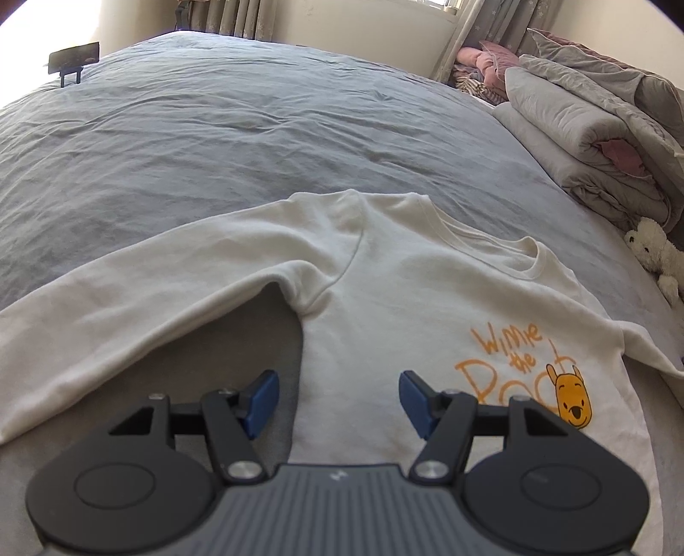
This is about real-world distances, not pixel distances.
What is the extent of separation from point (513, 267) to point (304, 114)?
369mm

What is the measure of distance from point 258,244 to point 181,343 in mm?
93

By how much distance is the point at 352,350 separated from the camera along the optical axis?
6.88 inches

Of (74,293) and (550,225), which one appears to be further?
(550,225)

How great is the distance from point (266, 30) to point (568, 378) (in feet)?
8.239

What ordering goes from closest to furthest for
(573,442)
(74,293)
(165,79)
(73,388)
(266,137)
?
(573,442), (73,388), (74,293), (266,137), (165,79)

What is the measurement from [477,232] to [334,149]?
19.7 cm

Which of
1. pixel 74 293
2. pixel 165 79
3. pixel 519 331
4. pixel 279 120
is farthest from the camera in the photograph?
pixel 165 79

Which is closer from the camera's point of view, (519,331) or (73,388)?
(73,388)

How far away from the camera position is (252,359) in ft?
0.554

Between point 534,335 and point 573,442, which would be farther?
point 534,335

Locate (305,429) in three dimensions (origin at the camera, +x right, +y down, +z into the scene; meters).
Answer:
(-0.015, 0.063, 0.148)

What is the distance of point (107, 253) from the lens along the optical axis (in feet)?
0.618

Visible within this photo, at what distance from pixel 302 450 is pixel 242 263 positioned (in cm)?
12.8

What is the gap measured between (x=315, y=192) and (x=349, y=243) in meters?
0.081

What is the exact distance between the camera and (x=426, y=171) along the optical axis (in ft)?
1.278

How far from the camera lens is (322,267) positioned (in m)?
0.217

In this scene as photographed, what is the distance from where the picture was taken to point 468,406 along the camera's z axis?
88mm

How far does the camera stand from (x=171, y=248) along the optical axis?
0.667 ft

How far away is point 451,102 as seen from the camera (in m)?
0.861

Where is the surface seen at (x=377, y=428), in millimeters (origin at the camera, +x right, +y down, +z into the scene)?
(20, 64, 151)

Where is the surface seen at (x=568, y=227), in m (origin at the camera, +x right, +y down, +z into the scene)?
(0.391, -0.125, 0.427)

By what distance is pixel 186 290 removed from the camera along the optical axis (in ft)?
0.607
